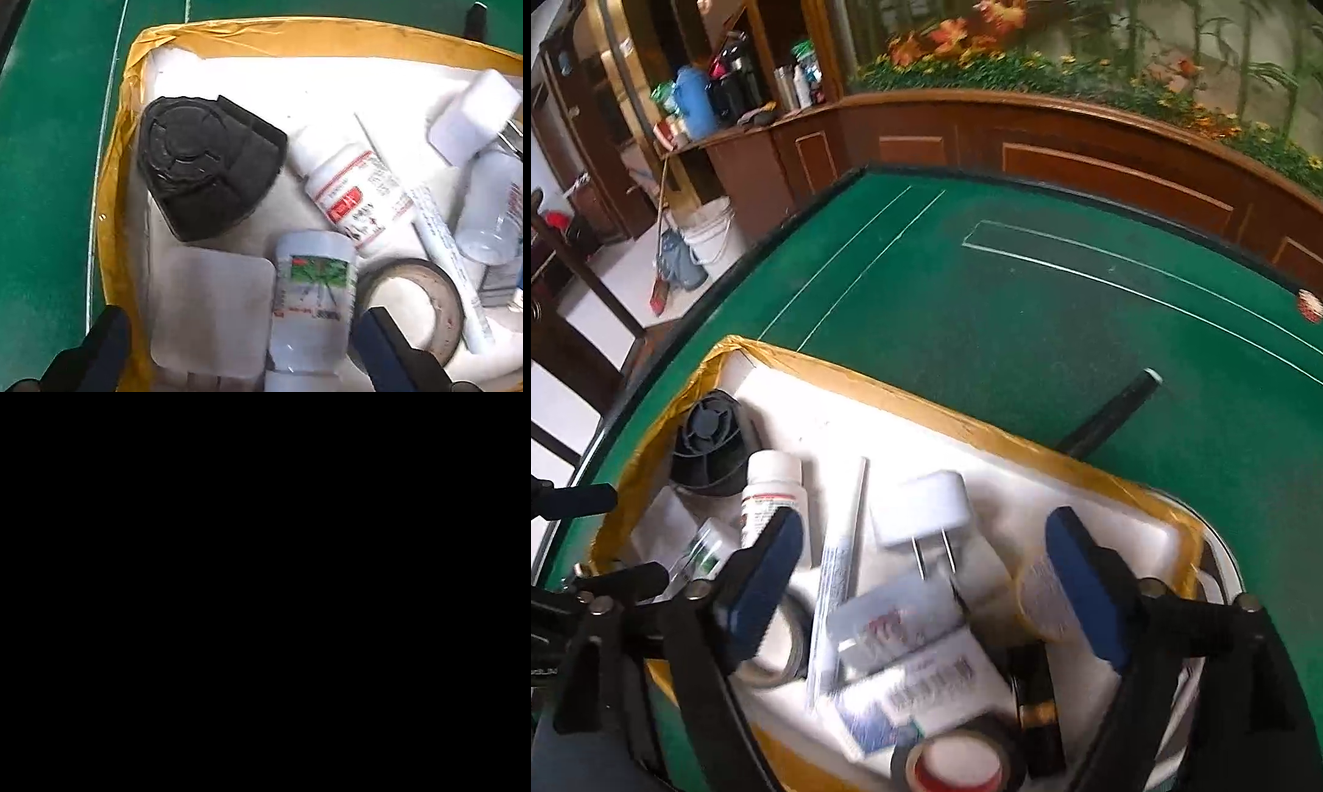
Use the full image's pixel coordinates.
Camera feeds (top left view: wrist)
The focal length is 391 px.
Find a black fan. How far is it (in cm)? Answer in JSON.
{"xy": [206, 169], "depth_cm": 16.1}
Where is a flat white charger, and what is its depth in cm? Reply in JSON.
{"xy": [212, 310], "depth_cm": 14.8}
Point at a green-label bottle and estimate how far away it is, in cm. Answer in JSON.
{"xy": [307, 310], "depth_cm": 14.3}
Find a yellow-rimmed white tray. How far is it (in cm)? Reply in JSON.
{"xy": [315, 32], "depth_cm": 18.0}
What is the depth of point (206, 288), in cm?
15.1
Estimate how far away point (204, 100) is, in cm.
17.1
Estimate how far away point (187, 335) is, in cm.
14.4
